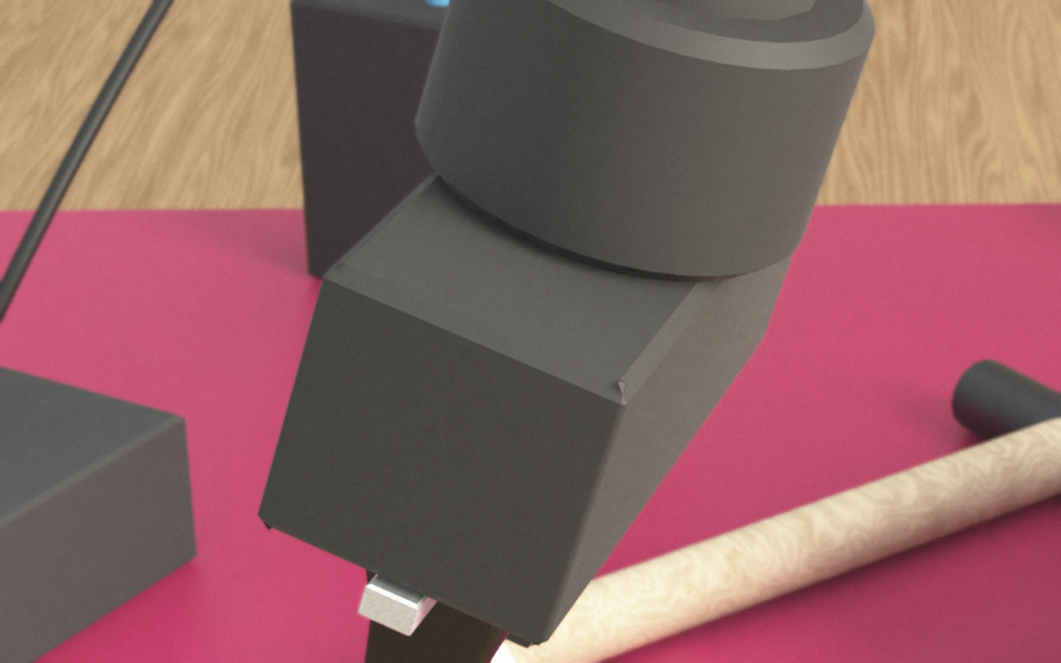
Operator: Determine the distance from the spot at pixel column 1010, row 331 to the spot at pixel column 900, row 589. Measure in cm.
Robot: 21.5 centimeters
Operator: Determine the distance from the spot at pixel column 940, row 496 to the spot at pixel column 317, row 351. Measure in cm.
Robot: 63.1 centimeters
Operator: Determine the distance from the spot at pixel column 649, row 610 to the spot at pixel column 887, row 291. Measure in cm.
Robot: 30.7 centimeters
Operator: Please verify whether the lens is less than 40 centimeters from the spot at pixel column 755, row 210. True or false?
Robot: false
